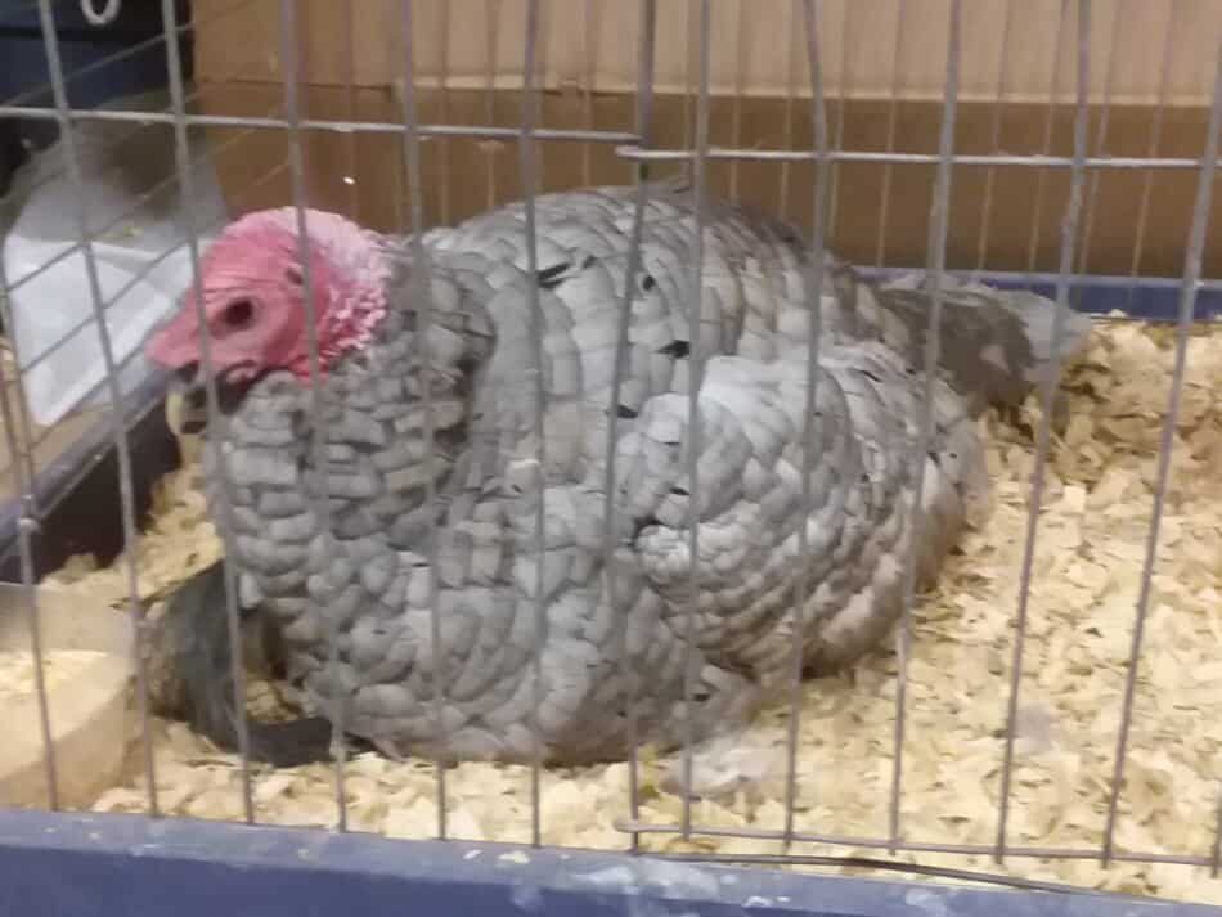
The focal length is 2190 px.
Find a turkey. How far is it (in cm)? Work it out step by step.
Position in the image: (502, 472)
Edges: (206, 479), (1081, 344)
Size in pixels = √((1081 − 206)² + (479 − 344)²) = 885 px
Actual size ≈ 52.0 cm
Distance from the camera = focal length × actual size / size in pixels = 2190 × 52.0 / 885 = 128.7 cm
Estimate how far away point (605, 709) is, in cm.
127.3
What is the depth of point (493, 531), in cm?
127.1
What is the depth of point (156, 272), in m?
1.716
